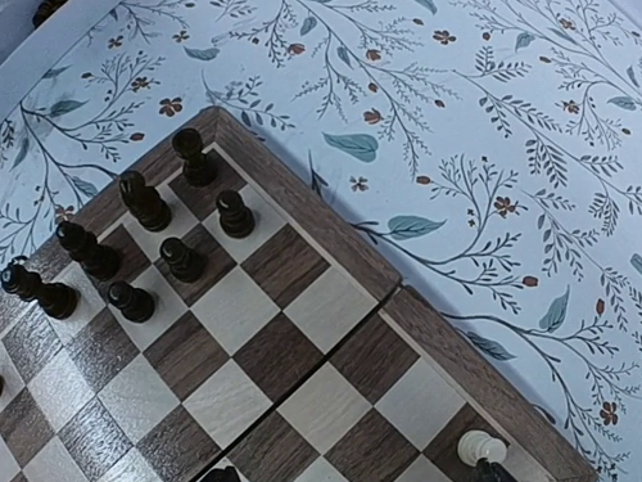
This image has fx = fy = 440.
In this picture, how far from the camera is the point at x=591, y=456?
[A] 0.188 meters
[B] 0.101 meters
A
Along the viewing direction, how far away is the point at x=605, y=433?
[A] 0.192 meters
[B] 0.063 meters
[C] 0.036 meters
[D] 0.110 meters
A
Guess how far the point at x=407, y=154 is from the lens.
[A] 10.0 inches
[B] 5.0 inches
A
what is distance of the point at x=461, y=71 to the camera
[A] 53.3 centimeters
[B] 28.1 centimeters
B
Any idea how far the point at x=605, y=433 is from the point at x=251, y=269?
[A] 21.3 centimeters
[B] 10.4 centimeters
A
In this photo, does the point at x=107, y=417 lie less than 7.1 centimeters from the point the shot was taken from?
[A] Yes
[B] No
B
